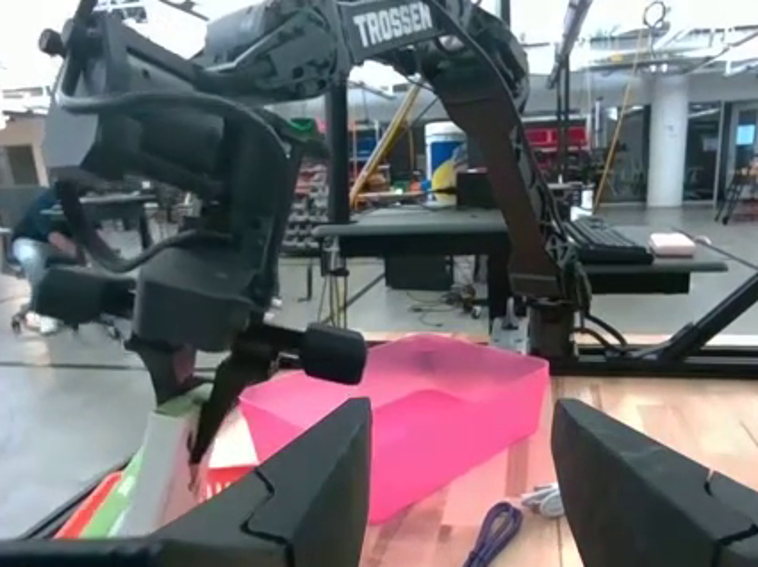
Along the approach direction, how far must the gripper still advance to reach the pink bin at (444, 432), in centimeters? Say it as you would aloud.
Answer:
thirty-three centimetres
